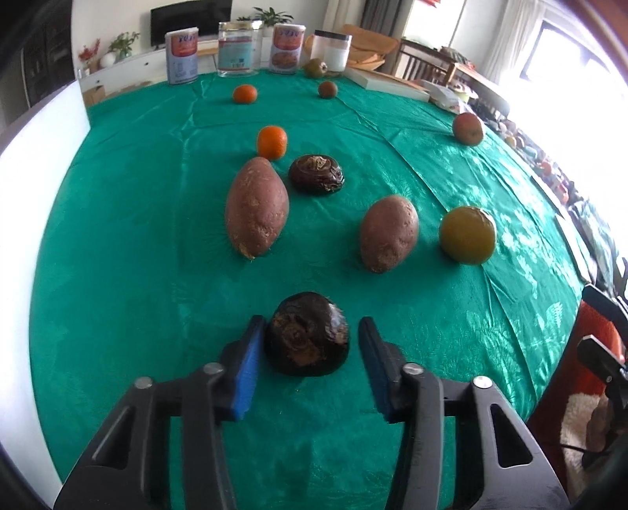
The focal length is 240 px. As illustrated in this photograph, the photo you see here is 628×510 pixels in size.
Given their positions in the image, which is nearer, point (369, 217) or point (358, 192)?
point (369, 217)

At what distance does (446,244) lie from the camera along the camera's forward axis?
6.72 inches

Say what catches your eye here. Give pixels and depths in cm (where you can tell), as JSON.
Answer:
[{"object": "dark brown wrinkled round fruit", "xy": [307, 339], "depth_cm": 10.2}, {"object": "green tablecloth", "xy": [118, 275], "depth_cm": 12.4}, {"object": "sweet potatoes", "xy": [257, 208], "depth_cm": 13.0}, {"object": "yellow-green apple", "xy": [467, 234], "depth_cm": 15.6}, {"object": "jars", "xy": [238, 49]}]

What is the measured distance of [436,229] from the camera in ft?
0.64

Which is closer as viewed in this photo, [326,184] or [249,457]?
[249,457]

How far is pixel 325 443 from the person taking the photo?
97 millimetres

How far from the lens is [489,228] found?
14.8cm

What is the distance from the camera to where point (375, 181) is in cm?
21.8

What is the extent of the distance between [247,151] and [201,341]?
7.01 inches

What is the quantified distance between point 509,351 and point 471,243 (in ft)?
0.32

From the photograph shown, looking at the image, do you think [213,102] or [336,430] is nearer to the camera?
[336,430]

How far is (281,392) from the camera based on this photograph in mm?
109

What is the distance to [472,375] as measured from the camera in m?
0.12

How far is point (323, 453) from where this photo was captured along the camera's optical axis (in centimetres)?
9.3

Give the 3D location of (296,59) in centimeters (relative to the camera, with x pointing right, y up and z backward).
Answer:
(-3.0, 41.3, -37.0)

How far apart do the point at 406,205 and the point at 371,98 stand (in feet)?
1.19

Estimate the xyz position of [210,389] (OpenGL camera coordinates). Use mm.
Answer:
(-32, -41, -65)

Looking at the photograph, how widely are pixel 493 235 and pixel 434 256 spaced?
53mm
